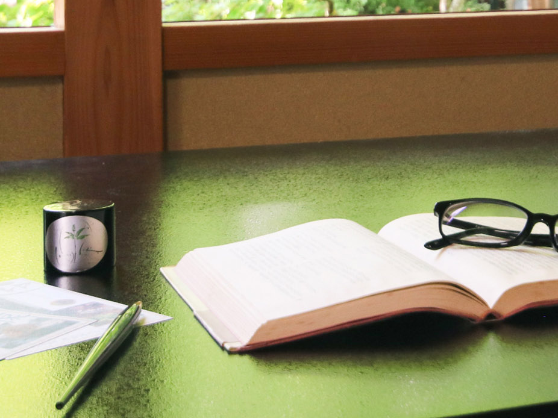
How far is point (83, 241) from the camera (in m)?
0.887
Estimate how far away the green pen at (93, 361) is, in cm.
67.4
